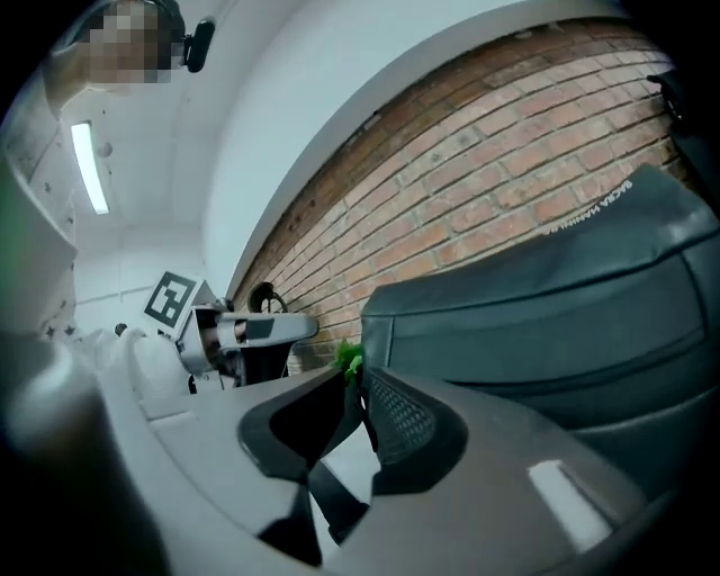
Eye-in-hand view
[request] How far away from the viewer does point (x=327, y=177) sit? (Unit: centimetres)
[reply] 56.3 centimeters from the camera.
[request] Judging by depth only, is point (x=357, y=334) nearer to the viewer than point (x=511, y=242)? Reply YES or NO.
[reply] NO
[request] Compute the depth of point (x=316, y=296) in camera coordinates. (Unit: centimetres)
[reply] 71.6 centimeters from the camera.
[request] Can you tell if point (x=240, y=225) is more than 30 centimeters away from the camera? Reply YES or NO.
[reply] YES
